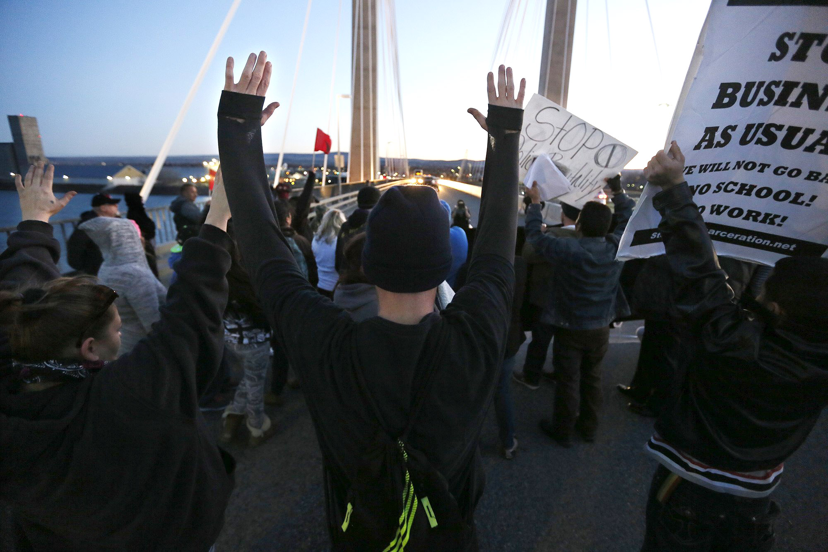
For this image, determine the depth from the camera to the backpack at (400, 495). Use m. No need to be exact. I'd say 0.99m.
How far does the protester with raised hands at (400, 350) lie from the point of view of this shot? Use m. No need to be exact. 0.99m.
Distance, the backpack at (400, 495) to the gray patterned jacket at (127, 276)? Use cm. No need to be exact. Around 204cm.
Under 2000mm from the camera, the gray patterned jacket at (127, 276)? No
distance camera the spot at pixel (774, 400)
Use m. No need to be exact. The depth is 1.38m.
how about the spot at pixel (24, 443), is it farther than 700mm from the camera Yes
